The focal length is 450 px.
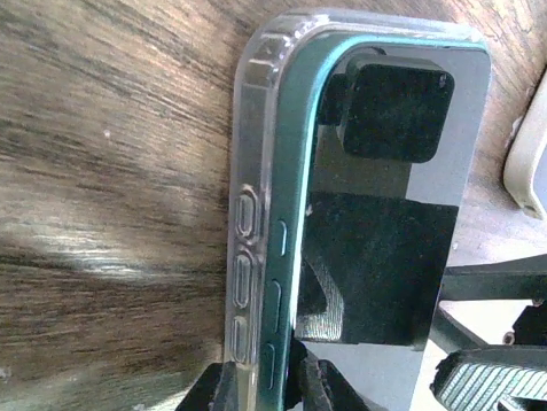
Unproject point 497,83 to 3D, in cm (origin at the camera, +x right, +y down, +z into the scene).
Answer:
(7.9, -4.3, 16.1)

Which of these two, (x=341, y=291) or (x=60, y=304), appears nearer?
(x=60, y=304)

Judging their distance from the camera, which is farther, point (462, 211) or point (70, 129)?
point (462, 211)

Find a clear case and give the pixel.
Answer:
(245, 203)

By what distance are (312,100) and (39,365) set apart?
2.39 inches

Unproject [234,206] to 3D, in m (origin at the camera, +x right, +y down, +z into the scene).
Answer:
(-0.007, 0.000, 0.085)

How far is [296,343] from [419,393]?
0.15m

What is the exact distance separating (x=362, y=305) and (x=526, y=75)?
132 millimetres

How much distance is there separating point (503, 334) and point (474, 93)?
0.22m

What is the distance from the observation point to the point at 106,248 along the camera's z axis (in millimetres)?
71

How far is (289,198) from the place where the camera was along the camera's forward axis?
0.08 meters

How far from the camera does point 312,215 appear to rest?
0.273ft

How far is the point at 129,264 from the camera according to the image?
7.5 cm

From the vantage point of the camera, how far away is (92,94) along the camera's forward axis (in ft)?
0.21

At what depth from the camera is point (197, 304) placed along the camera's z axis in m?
0.09

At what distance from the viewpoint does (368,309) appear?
106mm

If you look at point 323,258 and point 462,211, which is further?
point 462,211

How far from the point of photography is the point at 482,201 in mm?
190
